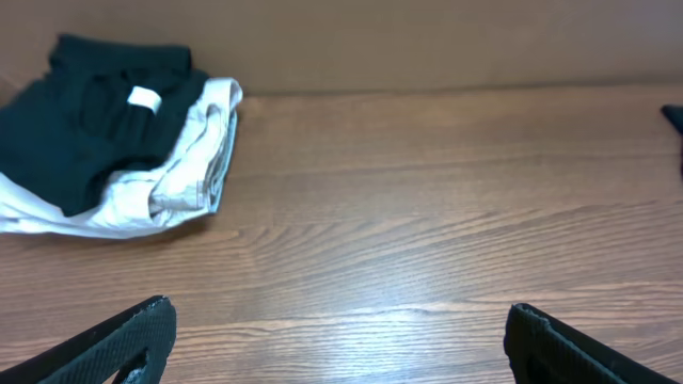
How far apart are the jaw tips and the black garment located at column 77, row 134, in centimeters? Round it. 41
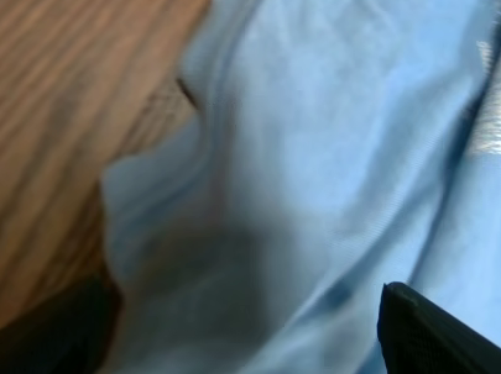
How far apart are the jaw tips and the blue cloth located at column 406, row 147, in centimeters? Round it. 9
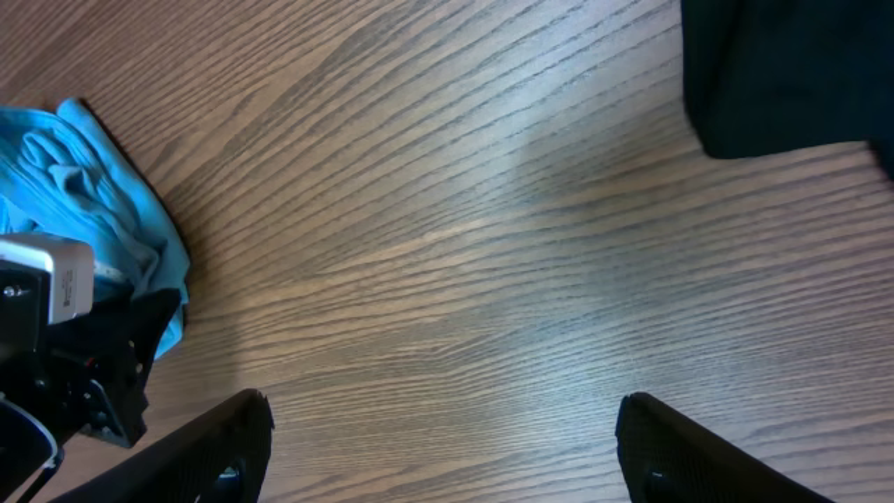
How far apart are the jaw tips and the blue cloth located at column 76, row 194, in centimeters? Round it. 34
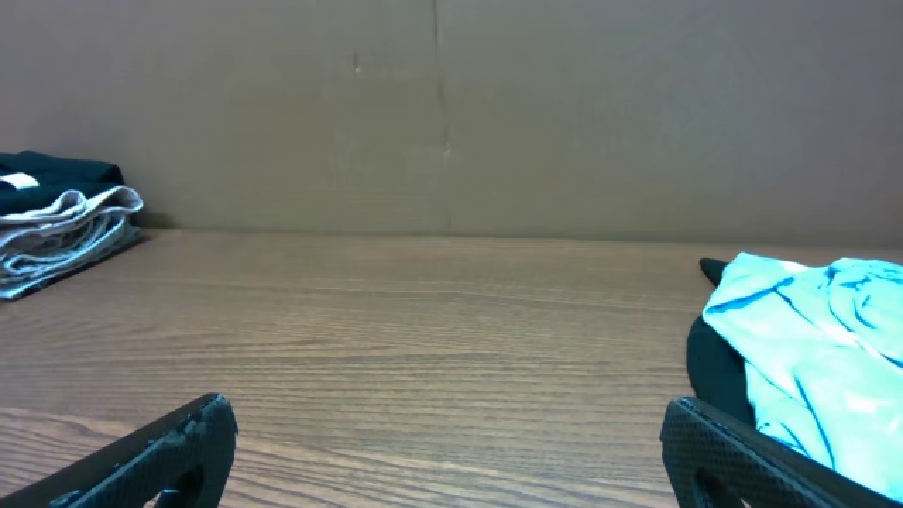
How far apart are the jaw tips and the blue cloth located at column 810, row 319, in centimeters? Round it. 44
